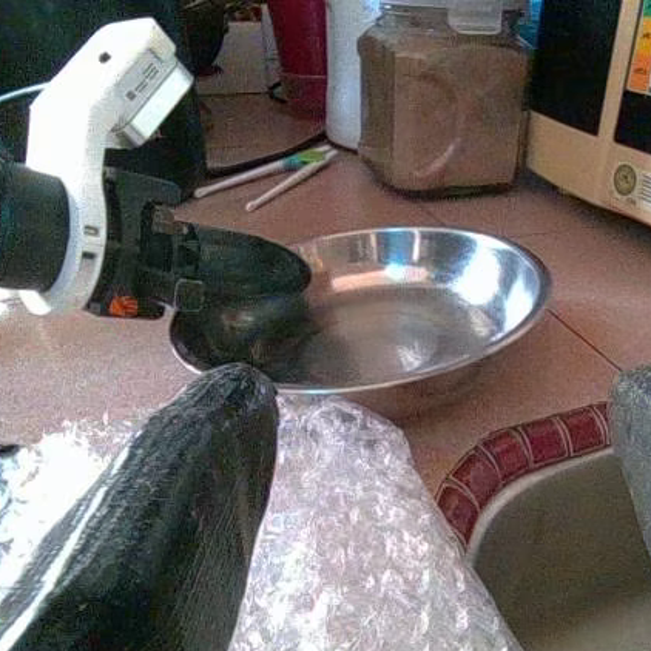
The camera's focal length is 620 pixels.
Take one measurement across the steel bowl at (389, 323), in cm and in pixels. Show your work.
Physical size ≈ 15.1 cm
Edges: (172, 323), (532, 323)
Size in pixels = 532 - 172 = 360 px
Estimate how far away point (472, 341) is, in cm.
30.7
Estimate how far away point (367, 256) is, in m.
0.345
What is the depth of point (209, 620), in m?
0.067
